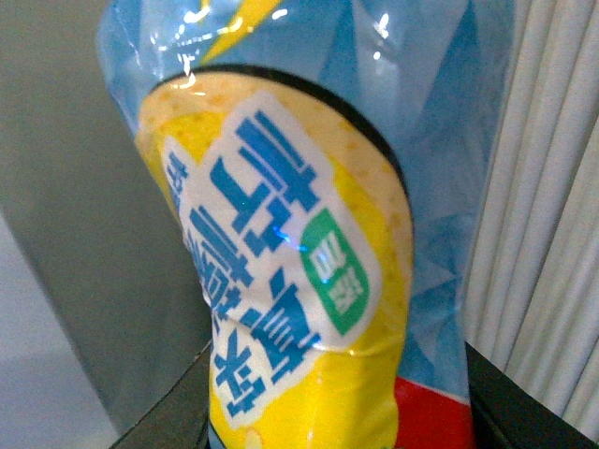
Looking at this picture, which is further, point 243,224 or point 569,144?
point 569,144

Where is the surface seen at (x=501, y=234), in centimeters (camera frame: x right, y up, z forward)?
(24.3, -0.6, 44.7)

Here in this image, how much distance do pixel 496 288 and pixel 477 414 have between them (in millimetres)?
462

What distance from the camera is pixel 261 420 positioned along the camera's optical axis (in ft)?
0.203

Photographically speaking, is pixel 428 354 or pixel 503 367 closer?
pixel 428 354

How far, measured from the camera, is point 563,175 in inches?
14.25

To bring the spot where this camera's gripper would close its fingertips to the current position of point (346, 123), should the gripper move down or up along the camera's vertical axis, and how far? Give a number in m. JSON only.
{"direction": "up", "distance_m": 0.039}

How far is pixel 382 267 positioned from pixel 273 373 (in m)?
0.025

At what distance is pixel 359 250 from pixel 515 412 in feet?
0.134

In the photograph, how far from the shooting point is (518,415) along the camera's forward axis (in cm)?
6.4

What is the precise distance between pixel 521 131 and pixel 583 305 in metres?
0.185

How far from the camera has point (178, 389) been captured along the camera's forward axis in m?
0.069

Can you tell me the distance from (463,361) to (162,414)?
0.189 ft

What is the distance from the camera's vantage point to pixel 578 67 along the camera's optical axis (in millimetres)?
323

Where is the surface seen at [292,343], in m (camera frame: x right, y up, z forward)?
(-0.001, -0.019, 0.061)

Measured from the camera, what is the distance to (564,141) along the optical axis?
351 millimetres

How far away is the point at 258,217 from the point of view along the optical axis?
6.0cm

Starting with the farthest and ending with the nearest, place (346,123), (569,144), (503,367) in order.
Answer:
1. (503,367)
2. (569,144)
3. (346,123)

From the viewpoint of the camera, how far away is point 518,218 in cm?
41.8

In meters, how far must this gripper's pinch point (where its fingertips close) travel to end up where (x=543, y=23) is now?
0.379

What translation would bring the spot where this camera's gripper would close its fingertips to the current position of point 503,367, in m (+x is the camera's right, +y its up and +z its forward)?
(0.270, -0.167, 0.405)

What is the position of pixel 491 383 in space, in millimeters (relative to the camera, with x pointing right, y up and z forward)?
(37, -30, 71)

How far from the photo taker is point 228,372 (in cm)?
6.6

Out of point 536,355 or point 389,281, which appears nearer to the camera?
point 389,281

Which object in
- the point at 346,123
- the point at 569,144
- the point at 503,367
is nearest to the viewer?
the point at 346,123

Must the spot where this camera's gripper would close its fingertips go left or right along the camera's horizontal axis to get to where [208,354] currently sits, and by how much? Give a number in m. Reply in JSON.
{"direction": "left", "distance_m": 0.027}
